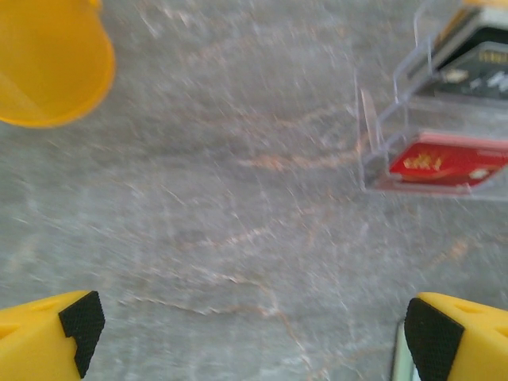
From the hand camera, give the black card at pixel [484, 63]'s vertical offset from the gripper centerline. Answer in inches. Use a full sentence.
In the tool frame, the up-or-down offset from the tool line to the black card at pixel [484, 63] is 2.4 inches up.
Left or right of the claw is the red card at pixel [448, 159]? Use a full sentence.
In the photo, the red card at pixel [448, 159] is found to the right of the gripper.
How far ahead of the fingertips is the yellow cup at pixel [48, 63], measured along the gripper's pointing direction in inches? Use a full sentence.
The fingertips would come level with the yellow cup at pixel [48, 63] after a forward move of 3.6 inches.
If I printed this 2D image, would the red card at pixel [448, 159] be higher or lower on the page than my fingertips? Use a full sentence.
In the 2D image, the red card at pixel [448, 159] appears higher than the fingertips.
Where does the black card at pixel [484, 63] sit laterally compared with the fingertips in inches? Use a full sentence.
The left-right offset of the black card at pixel [484, 63] with respect to the end effector is 4.9 inches right.
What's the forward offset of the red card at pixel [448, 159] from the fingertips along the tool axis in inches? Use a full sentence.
The remaining forward travel before the fingers are even with the red card at pixel [448, 159] is 5.1 inches.
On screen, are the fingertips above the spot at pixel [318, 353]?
Yes.
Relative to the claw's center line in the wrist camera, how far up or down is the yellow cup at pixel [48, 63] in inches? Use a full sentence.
To bring the jaws onto the yellow cup at pixel [48, 63] vertically in the wrist view, the gripper should travel 2.5 inches up.
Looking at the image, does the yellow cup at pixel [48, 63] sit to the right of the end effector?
No
